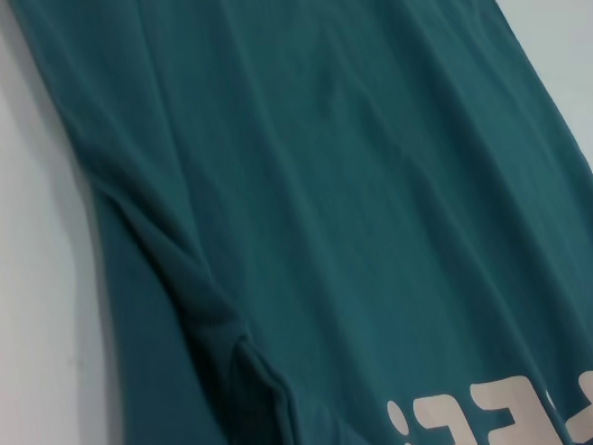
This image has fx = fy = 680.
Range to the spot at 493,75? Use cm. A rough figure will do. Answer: Depth: 52 cm.
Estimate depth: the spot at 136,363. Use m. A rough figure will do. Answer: Roughly 0.20 m.
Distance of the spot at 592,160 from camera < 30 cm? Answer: No.
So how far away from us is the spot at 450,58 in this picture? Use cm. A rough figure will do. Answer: Around 49 cm.
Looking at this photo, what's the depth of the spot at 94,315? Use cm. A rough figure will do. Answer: Close to 21 cm.
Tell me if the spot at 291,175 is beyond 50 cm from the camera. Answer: No.
